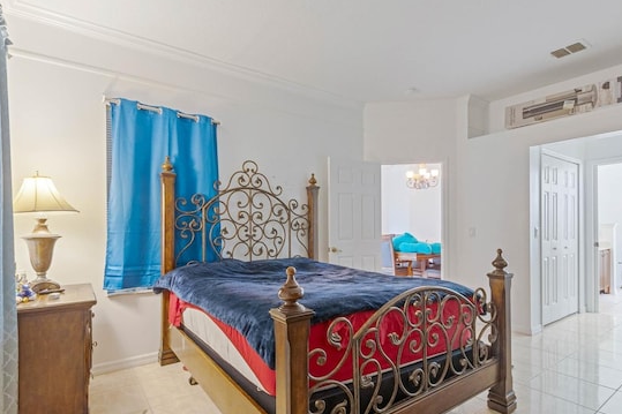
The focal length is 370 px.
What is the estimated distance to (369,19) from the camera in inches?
108

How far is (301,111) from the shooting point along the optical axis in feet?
13.7

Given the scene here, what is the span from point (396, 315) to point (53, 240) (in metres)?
2.17

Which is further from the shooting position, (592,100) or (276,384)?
(592,100)

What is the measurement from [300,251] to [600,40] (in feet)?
11.0

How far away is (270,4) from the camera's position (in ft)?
8.62

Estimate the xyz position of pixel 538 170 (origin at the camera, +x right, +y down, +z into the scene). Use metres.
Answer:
(2.50, -0.40, 3.93)

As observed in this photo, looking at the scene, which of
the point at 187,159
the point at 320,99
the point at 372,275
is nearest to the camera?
the point at 372,275

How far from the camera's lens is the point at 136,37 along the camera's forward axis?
3.10 m

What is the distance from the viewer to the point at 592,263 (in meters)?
4.55

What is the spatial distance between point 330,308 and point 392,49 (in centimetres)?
252

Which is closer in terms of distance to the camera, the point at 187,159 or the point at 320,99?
the point at 187,159

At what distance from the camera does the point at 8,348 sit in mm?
1879

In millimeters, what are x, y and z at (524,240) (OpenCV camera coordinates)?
(2301, 361, 3842)

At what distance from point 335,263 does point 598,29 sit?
3.17 m

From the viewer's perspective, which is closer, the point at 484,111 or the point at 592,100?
the point at 592,100

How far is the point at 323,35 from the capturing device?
9.90 ft

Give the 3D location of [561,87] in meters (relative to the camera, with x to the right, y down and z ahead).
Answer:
(2.71, -1.29, 3.88)

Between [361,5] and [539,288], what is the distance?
340 cm

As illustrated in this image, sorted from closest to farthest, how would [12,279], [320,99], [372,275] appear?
[12,279]
[372,275]
[320,99]

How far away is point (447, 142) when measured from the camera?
178 inches

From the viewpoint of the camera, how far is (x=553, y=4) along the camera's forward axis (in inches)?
99.3

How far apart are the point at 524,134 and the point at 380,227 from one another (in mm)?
1892
